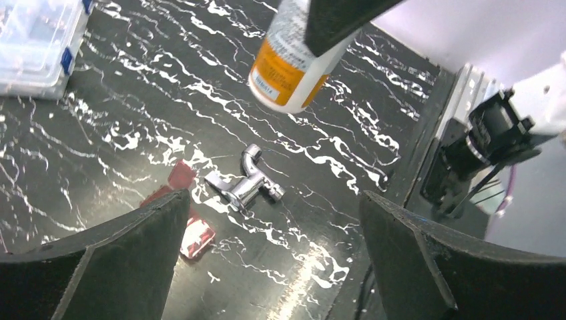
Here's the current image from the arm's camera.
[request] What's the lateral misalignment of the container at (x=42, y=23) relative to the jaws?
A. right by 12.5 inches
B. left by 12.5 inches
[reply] B. left by 12.5 inches
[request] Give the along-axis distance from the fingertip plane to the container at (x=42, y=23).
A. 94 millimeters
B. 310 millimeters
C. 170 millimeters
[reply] B. 310 millimeters
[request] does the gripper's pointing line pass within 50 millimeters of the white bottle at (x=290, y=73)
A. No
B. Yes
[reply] B. Yes
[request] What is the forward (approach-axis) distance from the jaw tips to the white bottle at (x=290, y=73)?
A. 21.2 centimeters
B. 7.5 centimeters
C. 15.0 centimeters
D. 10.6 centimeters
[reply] B. 7.5 centimeters
